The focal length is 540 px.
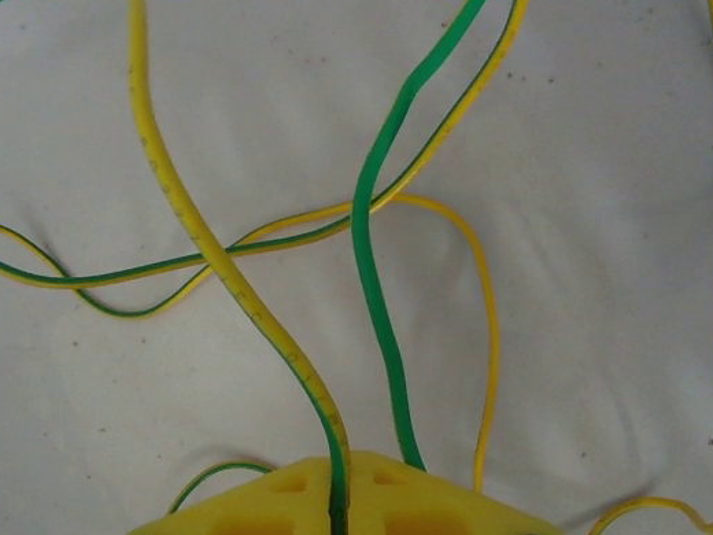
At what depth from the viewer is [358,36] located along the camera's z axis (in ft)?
0.395

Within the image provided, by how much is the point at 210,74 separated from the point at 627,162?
0.094 meters

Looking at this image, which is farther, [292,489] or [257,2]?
[257,2]

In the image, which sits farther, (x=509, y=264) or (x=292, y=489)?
(x=509, y=264)

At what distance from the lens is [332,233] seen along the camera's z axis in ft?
0.402

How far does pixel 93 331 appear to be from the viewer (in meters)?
0.131

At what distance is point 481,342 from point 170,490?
0.084m

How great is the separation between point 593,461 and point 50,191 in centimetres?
14.3

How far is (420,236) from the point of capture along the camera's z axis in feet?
0.394

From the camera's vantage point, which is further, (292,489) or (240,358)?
(240,358)

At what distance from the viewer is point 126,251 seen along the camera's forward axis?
0.424 ft

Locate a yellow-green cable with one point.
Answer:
[229,270]

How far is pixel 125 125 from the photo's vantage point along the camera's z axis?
0.128 m

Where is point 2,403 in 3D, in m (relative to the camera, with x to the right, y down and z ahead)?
(-0.093, 0.036, 0.135)

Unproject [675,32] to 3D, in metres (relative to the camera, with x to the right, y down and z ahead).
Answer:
(0.065, -0.048, 0.112)

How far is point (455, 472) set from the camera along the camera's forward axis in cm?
12.1

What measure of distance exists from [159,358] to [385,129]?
0.077m

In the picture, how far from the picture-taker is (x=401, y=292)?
0.121 metres
